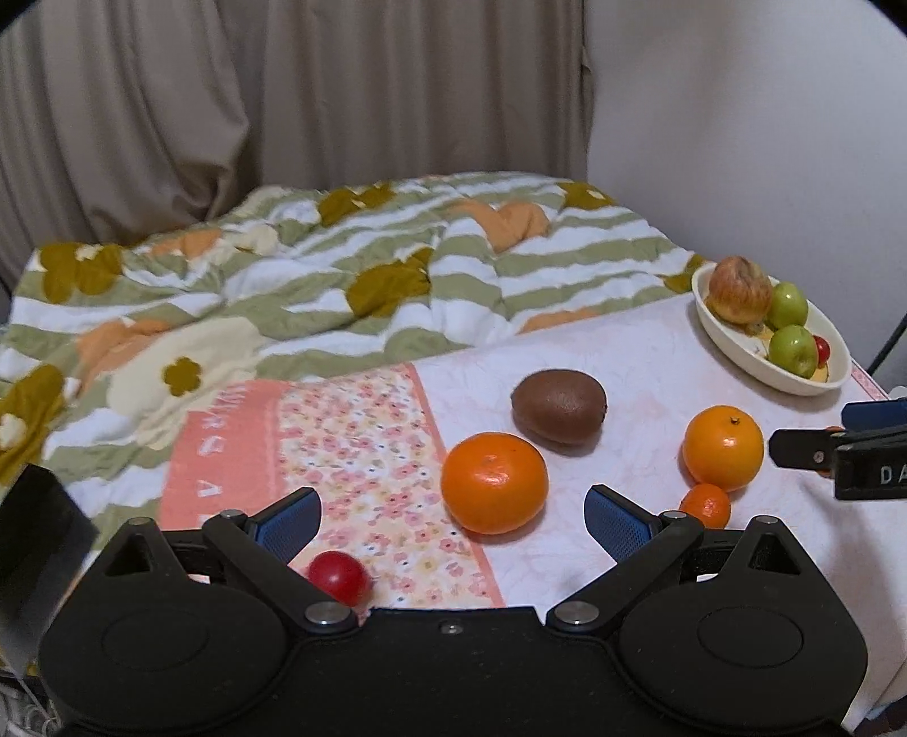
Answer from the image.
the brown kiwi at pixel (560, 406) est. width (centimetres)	6.1
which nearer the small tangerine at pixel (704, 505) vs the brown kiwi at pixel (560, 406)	small tangerine
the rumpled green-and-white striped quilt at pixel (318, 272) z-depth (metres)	0.748
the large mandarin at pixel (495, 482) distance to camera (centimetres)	21.1
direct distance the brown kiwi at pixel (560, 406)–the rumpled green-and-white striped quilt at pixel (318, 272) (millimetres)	635
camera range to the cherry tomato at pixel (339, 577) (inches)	7.5
